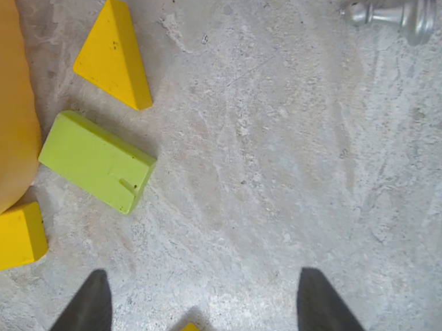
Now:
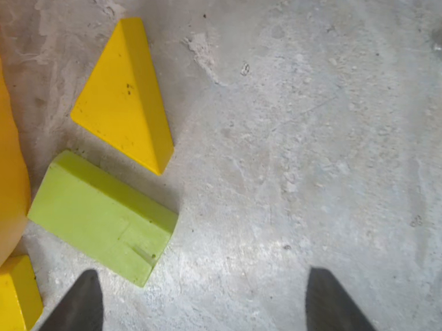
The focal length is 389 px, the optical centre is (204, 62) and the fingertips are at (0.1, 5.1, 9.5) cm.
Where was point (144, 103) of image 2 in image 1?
[126, 57]
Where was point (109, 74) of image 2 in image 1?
[100, 34]
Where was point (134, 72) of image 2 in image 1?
[118, 33]
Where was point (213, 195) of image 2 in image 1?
[184, 141]
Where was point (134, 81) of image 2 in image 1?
[118, 39]
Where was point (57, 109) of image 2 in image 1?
[64, 79]
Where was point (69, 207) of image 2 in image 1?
[70, 148]
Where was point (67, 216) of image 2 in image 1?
[69, 156]
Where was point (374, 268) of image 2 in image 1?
[314, 196]
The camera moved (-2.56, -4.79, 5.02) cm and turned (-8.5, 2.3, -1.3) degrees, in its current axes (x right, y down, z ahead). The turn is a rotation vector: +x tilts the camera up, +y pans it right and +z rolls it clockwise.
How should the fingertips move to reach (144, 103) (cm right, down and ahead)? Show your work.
In image 1: (126, 57)
Lens distortion: small
Without the rotation = (126, 57) rotated by (8.5, -2.3, 1.3) degrees = (109, -4)
Parallax in y = -4 − 103 = -107 px
Pixels from centre = -4 − 62 = -66 px
Depth = (focal length × move down − pixels from centre × move ahead) ÷ parallax = (389 × (-4.79) − (-66) × 5.02) ÷ (-107) = (-1863.31 − (-331.32)) ÷ (-107) = -1531.99 ÷ (-107) = 14.3 cm
Right of the camera = (x − centre x) × depth ÷ focal length = (144 − 204) × 14.3 ÷ 389 = -2.2 cm
Down from the camera = (y − centre y) × depth ÷ focal length = (103 − 62) × 14.3 ÷ 389 = 1.5 cm
Offset = (right, down, depth) − fingertips = (-2.2, 1.5, 14.3) − (0.1, 5.1, 9.5) = (-2.3, -3.6, 4.8) cm
Would closing now pinch that exact spot? no
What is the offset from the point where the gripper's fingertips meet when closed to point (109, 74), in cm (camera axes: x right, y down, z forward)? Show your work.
In image 1: (100, 34)
Lens distortion: small
Without the rotation = (100, 34) rotated by (8.5, -2.3, 1.3) degrees = (82, -28)
Parallax in y = -28 − 74 = -102 px
Pixels from centre = -28 − 62 = -90 px
Depth = (focal length × move down − pixels from centre × move ahead) ÷ parallax = (389 × (-4.79) − (-90) × 5.02) ÷ (-102) = (-1863.31 − (-451.8)) ÷ (-102) = -1411.51 ÷ (-102) = 13.8 cm
Right of the camera = (x − centre x) × depth ÷ focal length = (109 − 204) × 13.8 ÷ 389 = -3.4 cm
Down from the camera = (y − centre y) × depth ÷ focal length = (74 − 62) × 13.8 ÷ 389 = 0.4 cm
Offset = (right, down, depth) − fingertips = (-3.4, 0.4, 13.8) − (0.1, 5.1, 9.5) = (-3.5, -4.7, 4.3) cm
Would closing now pinch that exact spot? no
